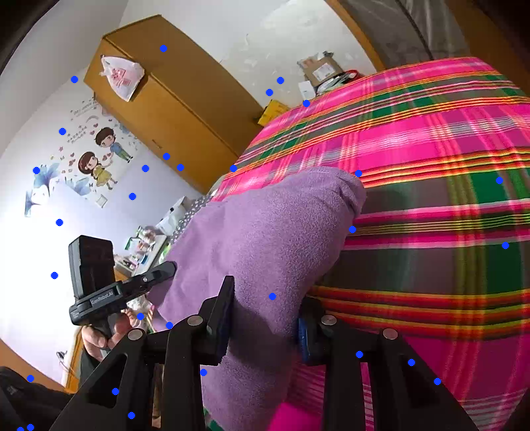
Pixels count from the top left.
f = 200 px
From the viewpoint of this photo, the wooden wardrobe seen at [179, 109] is 41.3 inches away.
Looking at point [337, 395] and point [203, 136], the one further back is point [203, 136].
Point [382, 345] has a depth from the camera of 2.2 inches.
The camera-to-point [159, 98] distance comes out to 38.6 inches.
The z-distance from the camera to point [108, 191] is 53.6 inches.
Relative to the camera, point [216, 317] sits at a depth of 3.2 inches.
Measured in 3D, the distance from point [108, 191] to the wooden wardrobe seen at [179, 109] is 37.8 inches.
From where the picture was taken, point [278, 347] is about 3.3 inches away.
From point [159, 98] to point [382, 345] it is 57.1 inches.
